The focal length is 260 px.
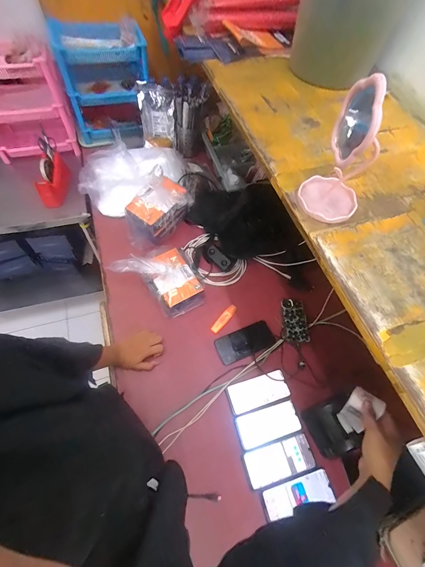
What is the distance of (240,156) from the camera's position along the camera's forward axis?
1.070 meters

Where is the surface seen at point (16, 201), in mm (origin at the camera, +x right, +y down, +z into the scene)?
(-957, -402, 1290)

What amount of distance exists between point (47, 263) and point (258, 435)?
4.612ft

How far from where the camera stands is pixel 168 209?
0.837 meters

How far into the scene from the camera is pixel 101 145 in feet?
3.734

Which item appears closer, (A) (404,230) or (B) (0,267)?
(A) (404,230)

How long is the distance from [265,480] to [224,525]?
0.398 feet

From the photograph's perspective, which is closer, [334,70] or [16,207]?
[334,70]

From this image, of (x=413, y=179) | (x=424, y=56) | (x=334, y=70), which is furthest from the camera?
(x=334, y=70)

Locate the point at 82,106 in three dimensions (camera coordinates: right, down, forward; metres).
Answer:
(-0.516, -0.704, 1.048)

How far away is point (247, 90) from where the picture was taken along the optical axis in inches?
23.92

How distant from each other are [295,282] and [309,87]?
0.524 meters

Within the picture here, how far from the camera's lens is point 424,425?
0.995 ft

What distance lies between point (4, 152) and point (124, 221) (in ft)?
2.202

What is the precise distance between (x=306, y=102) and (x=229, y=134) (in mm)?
502

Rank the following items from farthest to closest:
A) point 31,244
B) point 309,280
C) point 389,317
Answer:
point 31,244 → point 309,280 → point 389,317

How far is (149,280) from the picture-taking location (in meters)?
0.762

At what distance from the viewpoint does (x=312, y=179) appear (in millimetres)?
482

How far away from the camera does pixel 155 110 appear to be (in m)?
1.047

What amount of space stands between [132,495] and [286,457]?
0.399 meters

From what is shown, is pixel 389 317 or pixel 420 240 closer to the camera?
pixel 389 317

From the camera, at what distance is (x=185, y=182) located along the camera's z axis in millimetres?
966

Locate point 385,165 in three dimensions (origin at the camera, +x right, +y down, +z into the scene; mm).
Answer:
(335, -228, 510)
